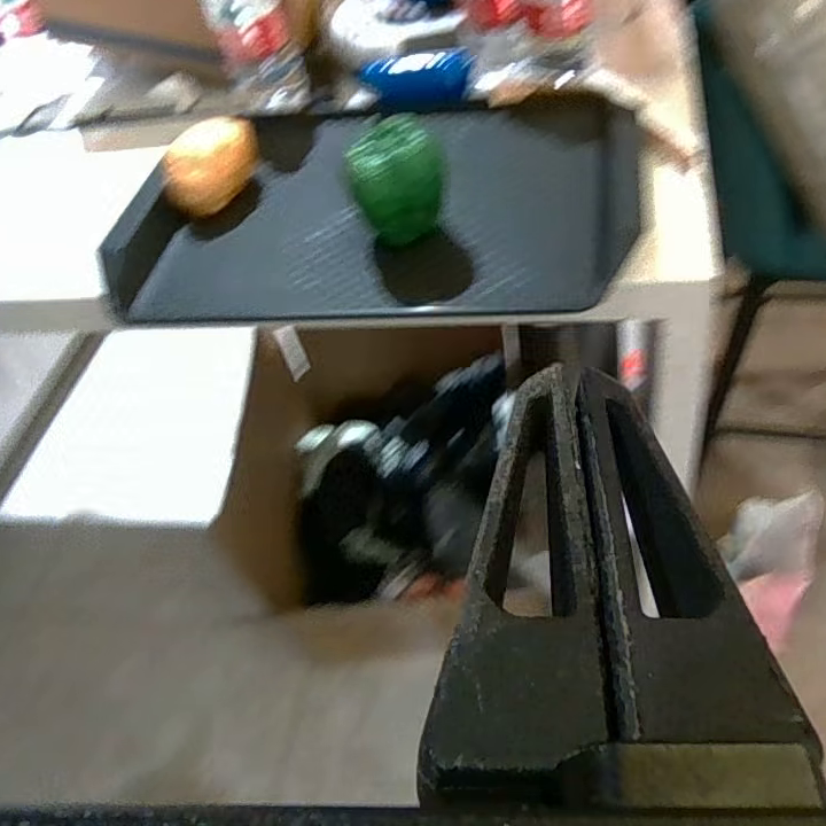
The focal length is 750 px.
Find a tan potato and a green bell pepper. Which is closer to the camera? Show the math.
Tan potato: pixel (209, 163), depth ~ 61.7 cm
Green bell pepper: pixel (396, 176), depth ~ 52.6 cm
Compare the depths: 52.6 < 61.7
Answer: green bell pepper
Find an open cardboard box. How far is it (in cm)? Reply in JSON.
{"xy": [369, 482], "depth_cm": 123.8}
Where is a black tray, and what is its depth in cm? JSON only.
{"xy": [508, 254], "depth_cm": 55.5}
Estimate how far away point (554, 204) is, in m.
0.59
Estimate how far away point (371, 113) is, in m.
0.70
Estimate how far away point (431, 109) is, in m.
0.69
